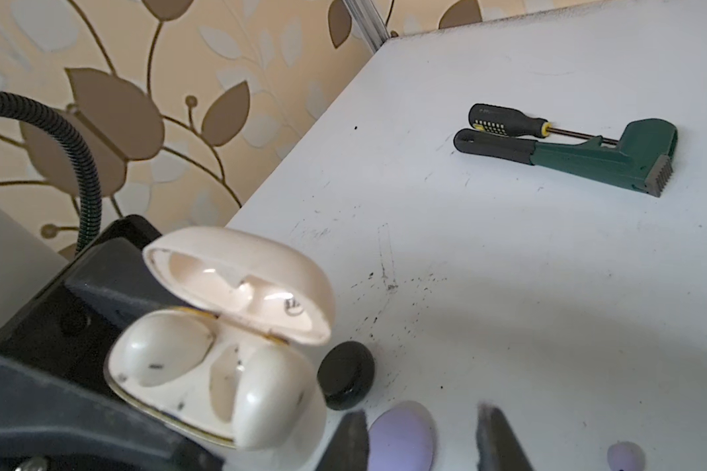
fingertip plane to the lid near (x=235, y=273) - 2.5cm.
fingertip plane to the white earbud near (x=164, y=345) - 1.4cm.
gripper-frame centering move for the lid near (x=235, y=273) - Left by 4.5cm; up by 2.1cm.
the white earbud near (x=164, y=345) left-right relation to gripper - Left.
